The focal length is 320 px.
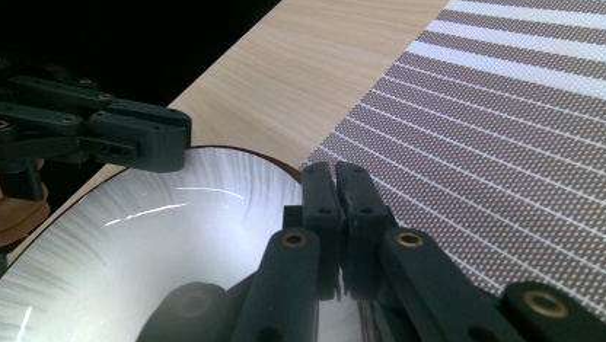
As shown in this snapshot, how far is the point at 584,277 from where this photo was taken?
113mm

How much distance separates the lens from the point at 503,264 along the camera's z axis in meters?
0.125

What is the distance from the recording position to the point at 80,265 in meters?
0.173

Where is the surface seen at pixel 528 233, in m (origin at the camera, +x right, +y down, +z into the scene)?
(0.091, 0.025, 0.127)

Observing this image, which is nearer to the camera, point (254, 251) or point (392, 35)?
point (254, 251)

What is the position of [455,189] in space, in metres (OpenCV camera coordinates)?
(0.072, 0.009, 0.148)

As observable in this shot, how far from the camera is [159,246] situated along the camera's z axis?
0.588ft

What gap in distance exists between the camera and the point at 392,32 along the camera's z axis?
227 millimetres

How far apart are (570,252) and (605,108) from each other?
2.87 inches

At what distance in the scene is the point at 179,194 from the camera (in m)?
0.178

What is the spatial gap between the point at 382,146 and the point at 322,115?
0.050 metres

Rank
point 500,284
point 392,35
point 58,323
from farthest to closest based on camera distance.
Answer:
point 392,35, point 58,323, point 500,284

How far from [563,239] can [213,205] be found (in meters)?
0.160

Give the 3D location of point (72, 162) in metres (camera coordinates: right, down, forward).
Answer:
(-0.105, -0.004, 0.143)

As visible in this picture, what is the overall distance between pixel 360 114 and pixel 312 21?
130 mm

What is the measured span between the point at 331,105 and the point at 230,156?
81 millimetres

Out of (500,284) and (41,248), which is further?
(41,248)

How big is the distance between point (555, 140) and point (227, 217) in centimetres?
16.4

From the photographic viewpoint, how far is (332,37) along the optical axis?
0.828 ft

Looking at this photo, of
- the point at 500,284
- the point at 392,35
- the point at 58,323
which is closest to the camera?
the point at 500,284

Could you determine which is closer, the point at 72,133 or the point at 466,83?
the point at 72,133

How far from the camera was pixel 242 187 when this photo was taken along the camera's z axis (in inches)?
6.58

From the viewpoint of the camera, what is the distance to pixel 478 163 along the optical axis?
0.151 metres
